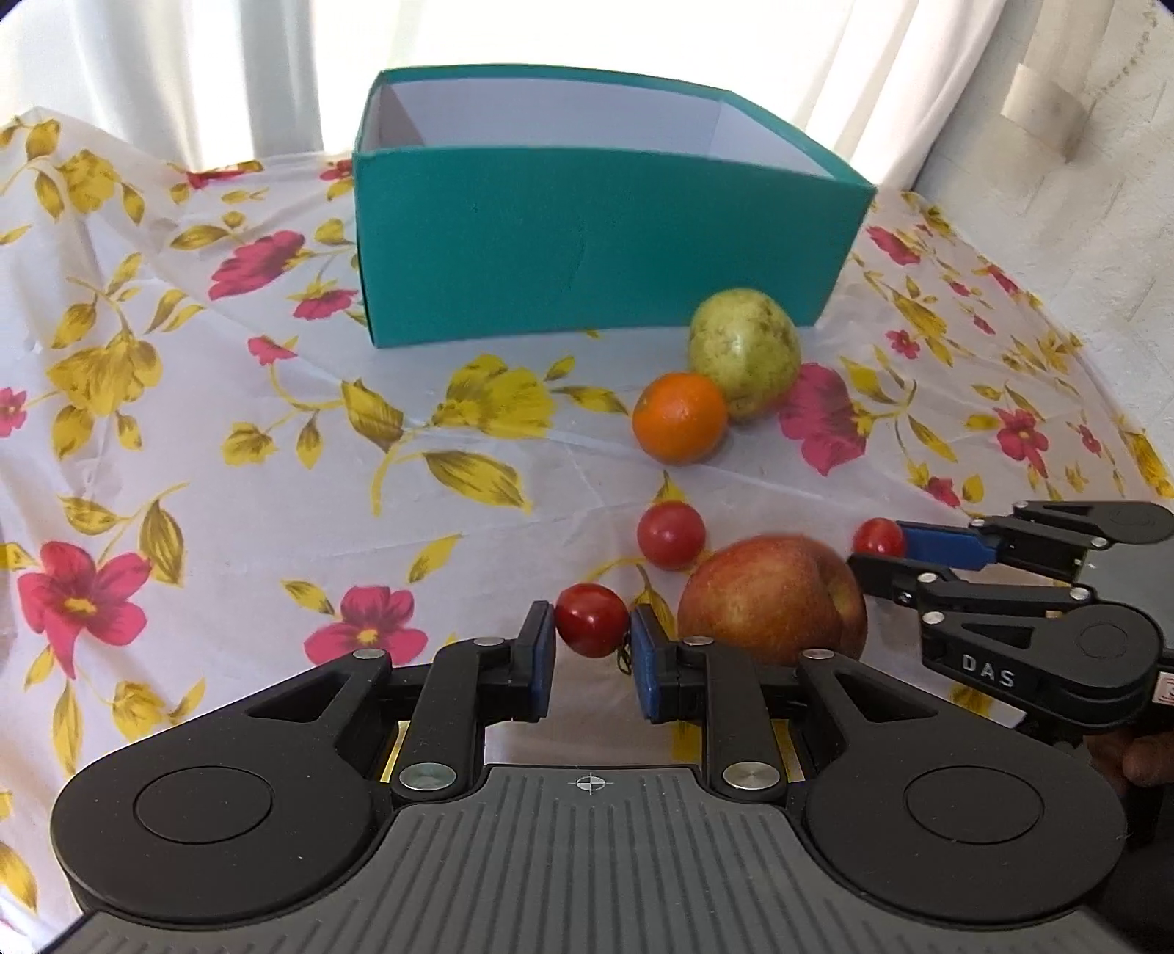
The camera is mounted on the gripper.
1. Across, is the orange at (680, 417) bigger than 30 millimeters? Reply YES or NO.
YES.
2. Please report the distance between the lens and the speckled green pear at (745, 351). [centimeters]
23.3 centimeters.
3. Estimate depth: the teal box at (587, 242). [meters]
0.248 meters.
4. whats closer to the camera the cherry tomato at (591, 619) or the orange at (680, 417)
The cherry tomato.
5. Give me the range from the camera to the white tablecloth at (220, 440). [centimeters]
21.6 centimeters.
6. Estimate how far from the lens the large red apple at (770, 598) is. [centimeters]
15.4 centimeters.
